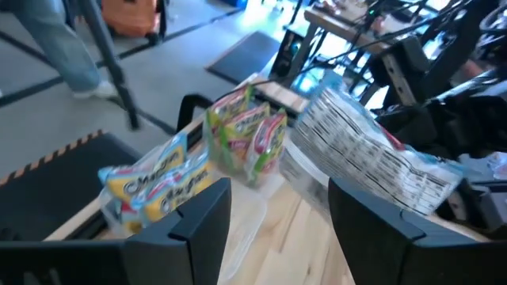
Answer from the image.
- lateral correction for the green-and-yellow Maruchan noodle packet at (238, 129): left
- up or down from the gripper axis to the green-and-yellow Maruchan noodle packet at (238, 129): down
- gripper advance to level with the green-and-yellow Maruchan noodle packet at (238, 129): 371 millimeters
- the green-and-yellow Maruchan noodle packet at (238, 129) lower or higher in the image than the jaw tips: higher
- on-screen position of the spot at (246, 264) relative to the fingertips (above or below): below
